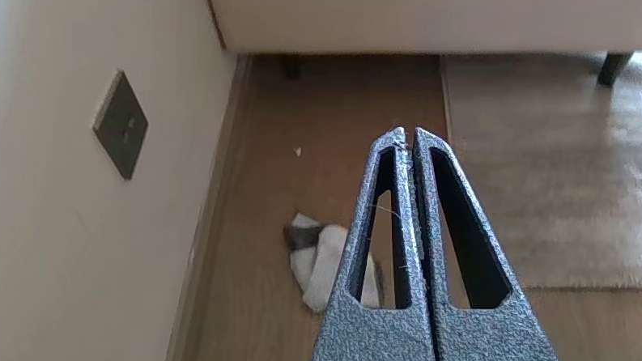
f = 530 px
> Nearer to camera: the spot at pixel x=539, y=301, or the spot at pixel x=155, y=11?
The spot at pixel x=155, y=11
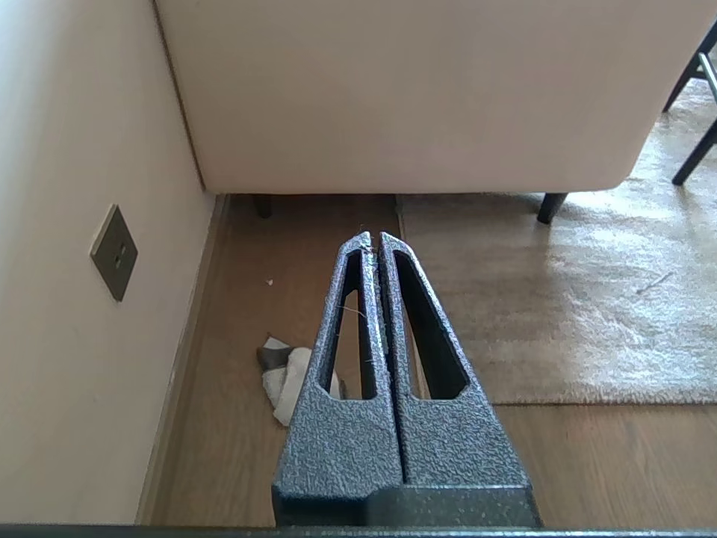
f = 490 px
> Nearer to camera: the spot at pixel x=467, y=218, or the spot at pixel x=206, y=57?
The spot at pixel x=206, y=57
